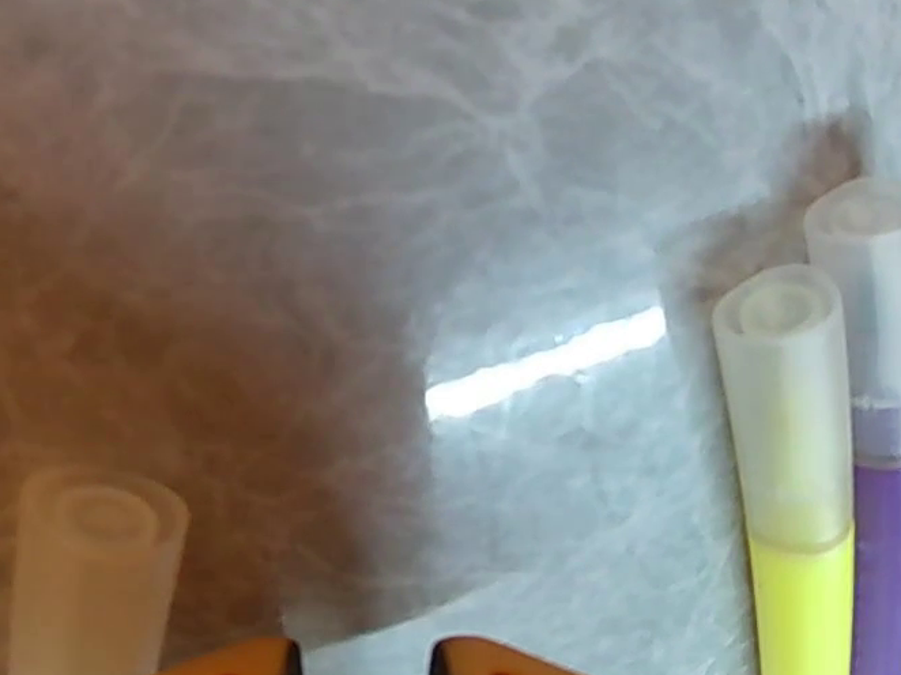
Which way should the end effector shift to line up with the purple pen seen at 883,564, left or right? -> That's right.
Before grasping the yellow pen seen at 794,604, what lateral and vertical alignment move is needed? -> It needs 68 millimeters to the right and 15 millimeters down.
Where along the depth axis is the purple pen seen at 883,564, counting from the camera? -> It's 107 millimeters away.
